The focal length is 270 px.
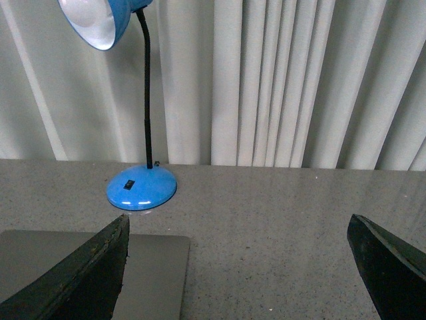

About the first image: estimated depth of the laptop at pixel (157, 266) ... 0.373 m
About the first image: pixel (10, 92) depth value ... 0.575 m
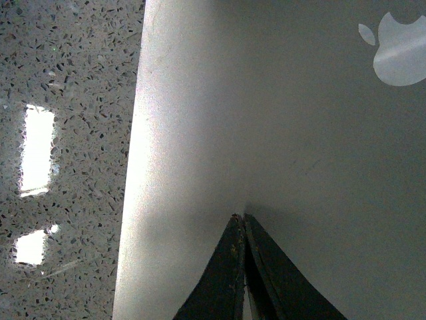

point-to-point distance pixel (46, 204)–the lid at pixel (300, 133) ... 0.116 m
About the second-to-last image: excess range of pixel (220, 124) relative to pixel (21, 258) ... 0.183 m
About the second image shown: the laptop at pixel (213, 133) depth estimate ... 0.103 m
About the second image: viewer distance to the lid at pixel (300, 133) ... 0.104 m
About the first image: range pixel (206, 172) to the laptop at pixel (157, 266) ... 0.267 m
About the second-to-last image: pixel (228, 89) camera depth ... 0.518 m
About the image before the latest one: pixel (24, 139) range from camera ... 0.639 m
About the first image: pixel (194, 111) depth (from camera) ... 0.564 m
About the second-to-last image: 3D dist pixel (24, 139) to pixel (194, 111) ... 0.431 m
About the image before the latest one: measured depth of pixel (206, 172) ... 0.600 m
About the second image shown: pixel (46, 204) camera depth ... 0.121 m
